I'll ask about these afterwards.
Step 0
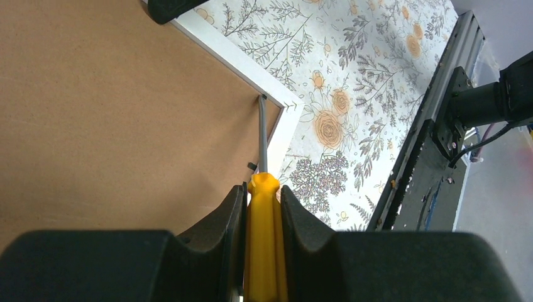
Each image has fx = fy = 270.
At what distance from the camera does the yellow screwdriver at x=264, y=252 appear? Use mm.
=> 100 millimetres
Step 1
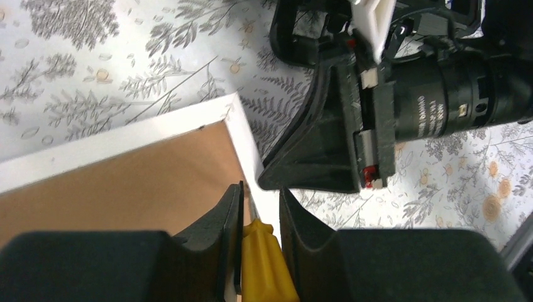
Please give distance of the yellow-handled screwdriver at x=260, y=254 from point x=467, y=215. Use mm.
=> 391 millimetres
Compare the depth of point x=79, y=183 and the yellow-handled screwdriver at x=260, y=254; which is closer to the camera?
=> the yellow-handled screwdriver at x=260, y=254
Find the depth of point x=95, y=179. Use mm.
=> 189 millimetres
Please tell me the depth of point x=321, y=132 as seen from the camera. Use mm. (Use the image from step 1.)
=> 184 millimetres
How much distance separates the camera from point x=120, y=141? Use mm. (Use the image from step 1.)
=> 192 millimetres
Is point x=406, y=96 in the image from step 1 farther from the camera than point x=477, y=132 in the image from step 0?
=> no
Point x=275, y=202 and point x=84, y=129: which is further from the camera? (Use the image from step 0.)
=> point x=84, y=129
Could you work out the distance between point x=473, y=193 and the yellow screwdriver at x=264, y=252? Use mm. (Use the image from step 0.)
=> 511 millimetres
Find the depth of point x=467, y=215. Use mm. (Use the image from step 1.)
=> 366 millimetres
